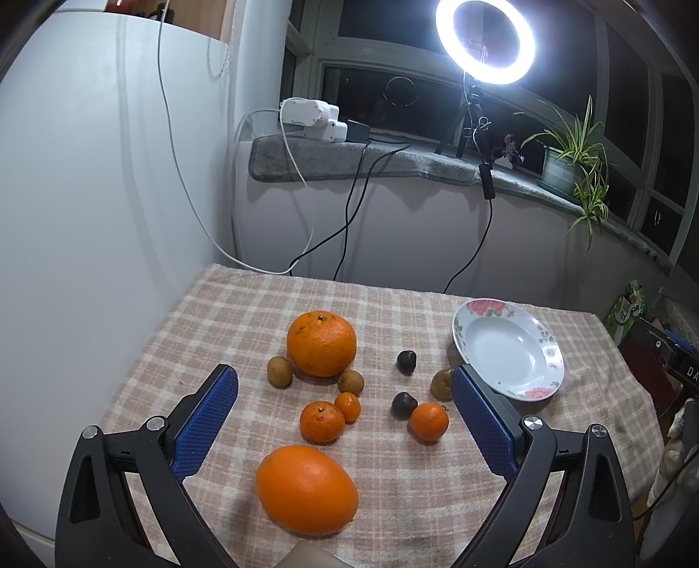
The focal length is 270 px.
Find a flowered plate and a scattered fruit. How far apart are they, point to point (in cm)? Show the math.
Flowered plate: at (506, 344), depth ≈ 32.7 cm
Scattered fruit: at (321, 340), depth ≈ 25.4 cm
Difference in the image plane ≈ 25.3 cm
Depth difference = 32.7 - 25.4 = 7.3 cm
Straight-line distance = √(difference in the image plane² + depth difference²) = √(25.3² + 7.3²) = 26.3 cm
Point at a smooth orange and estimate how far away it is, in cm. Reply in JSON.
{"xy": [428, 419], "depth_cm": 21.1}
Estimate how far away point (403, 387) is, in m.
0.27
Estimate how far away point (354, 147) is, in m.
0.42
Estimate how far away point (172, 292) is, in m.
0.33
